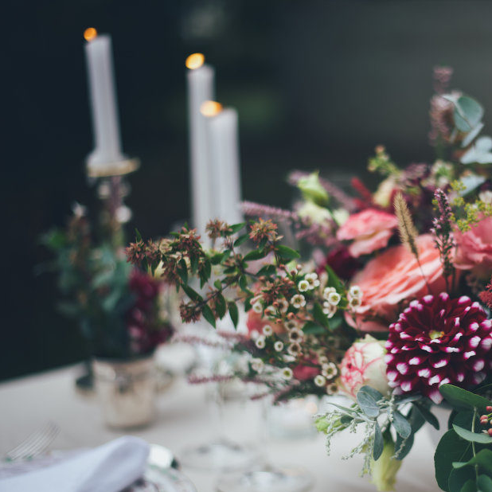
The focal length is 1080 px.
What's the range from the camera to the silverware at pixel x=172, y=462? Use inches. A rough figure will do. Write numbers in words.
Forty-one inches.

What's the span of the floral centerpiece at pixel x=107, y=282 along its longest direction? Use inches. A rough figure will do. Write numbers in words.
Seven inches.

